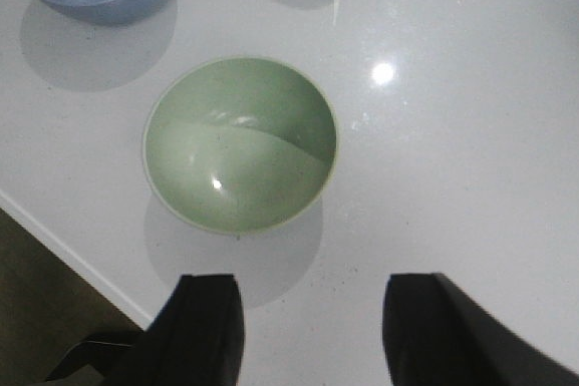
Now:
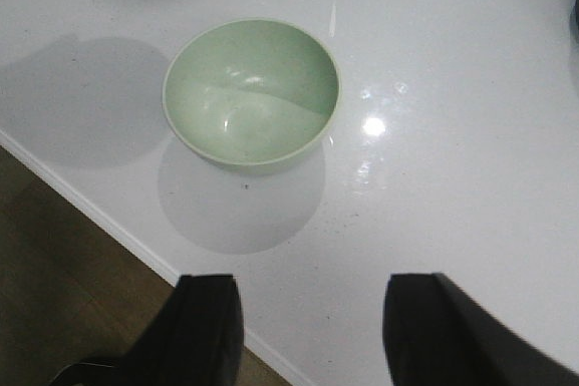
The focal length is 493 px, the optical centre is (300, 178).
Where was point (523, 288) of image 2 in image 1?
hidden
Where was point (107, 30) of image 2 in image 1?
[87, 53]
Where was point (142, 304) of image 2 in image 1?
hidden
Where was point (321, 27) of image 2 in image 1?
[320, 47]
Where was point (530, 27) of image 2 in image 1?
[553, 45]
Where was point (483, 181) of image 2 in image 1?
[492, 232]
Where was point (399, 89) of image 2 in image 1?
[404, 122]
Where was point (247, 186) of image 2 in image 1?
[238, 237]
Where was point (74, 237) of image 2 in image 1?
hidden
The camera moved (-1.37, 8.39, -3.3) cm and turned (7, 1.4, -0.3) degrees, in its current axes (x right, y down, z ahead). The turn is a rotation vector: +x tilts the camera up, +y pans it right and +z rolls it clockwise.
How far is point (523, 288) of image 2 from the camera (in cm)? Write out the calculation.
Match in image 1: hidden, so can't triangulate
Estimated depth: about 36.5 cm
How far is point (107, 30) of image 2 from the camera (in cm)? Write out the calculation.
Match in image 1: (87, 53)
Lens distortion: small
With the camera's turn undone = (87, 53) rotated by (-7, -1.4, 0.3) degrees = (78, 113)
Shift in y = 113 - 30 = 83 px
Pixels from centre = 113 - 178 = -65 px
Depth = (focal length * move down - pixels from centre * move ahead) / shift = (493 * 8.39 - (-65) * (-3.3)) / 83 = (4136.27 - 214.5) / 83 = 3921.77 / 83 = 47.3 cm
